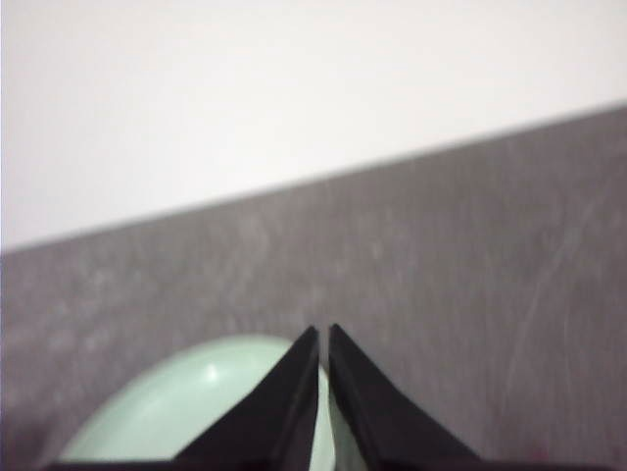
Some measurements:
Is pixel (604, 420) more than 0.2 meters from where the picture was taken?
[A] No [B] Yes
[B]
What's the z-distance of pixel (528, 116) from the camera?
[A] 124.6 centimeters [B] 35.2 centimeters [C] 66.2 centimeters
[C]
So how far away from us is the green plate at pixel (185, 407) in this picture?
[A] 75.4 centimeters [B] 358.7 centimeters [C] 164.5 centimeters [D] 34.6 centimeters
[D]
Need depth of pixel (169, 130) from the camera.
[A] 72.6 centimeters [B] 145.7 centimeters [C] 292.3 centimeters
[A]
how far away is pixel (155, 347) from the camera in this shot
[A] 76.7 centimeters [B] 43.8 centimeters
[B]
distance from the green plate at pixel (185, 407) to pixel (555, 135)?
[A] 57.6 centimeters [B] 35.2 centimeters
[A]
